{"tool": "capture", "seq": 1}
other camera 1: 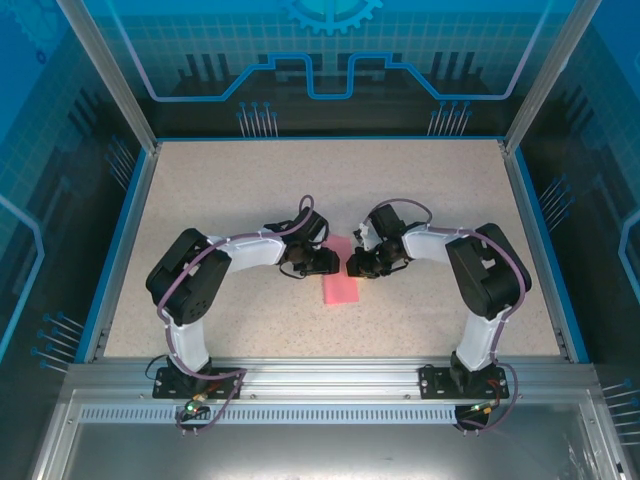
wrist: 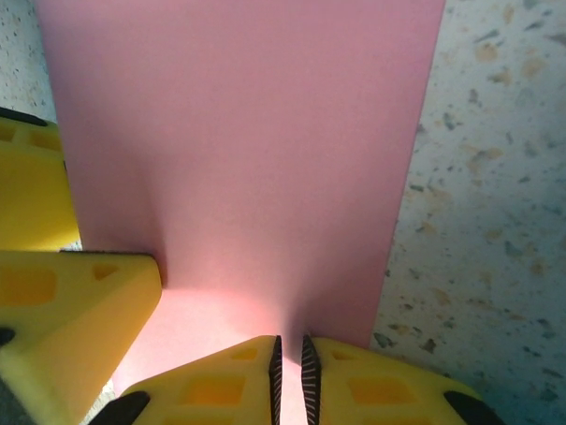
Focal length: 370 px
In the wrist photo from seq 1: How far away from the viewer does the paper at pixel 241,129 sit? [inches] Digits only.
3.0
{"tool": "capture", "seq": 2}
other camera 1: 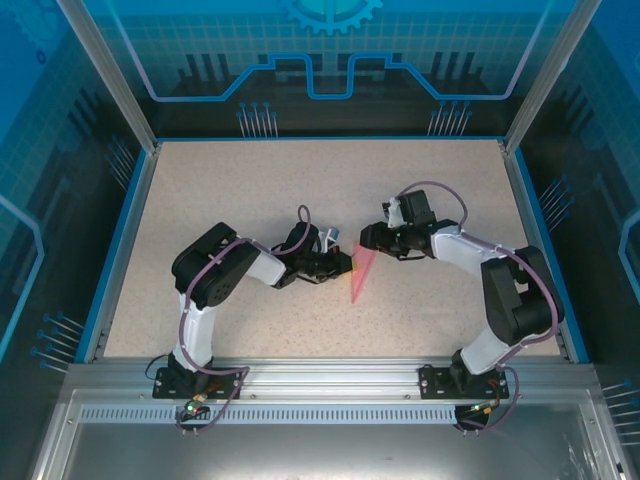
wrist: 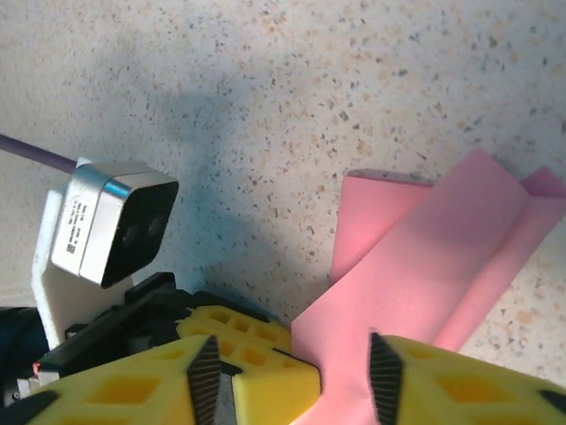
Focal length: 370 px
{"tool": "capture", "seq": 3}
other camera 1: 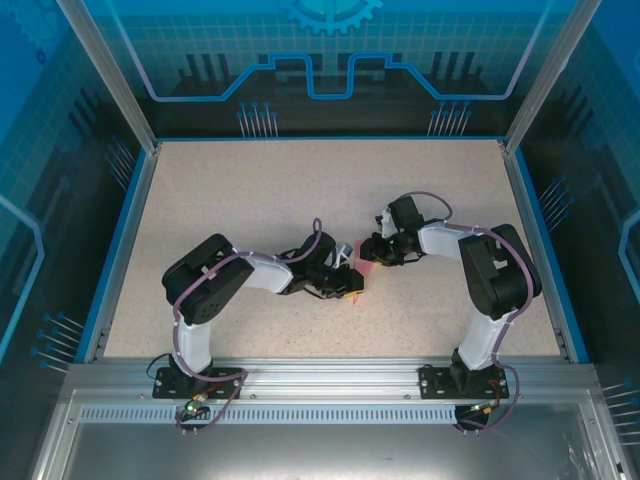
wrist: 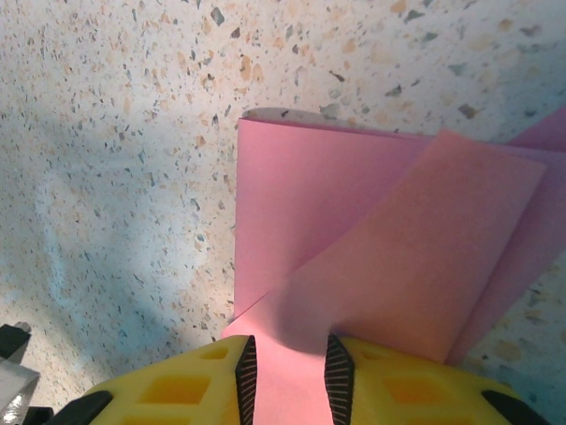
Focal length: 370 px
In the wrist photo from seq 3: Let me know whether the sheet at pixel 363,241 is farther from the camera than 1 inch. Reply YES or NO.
YES
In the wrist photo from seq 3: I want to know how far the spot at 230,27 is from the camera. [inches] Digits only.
3.6
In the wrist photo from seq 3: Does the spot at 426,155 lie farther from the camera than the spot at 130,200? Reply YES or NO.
NO
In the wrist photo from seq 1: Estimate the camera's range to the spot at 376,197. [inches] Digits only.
2.7
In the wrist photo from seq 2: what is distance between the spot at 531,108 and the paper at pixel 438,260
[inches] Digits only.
2.2
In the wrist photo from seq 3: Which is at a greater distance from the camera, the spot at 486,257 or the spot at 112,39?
spot at 112,39
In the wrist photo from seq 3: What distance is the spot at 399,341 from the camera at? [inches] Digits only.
3.1
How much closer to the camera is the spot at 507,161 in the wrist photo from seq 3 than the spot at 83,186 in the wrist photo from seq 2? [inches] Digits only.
2.9
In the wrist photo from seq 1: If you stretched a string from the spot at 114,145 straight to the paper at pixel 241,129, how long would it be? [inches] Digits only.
1.4
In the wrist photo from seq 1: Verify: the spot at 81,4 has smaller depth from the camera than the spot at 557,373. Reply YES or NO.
NO
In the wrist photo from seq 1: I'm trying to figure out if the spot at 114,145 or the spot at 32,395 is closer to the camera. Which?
spot at 32,395
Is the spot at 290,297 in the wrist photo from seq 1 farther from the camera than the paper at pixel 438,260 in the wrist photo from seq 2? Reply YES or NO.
NO
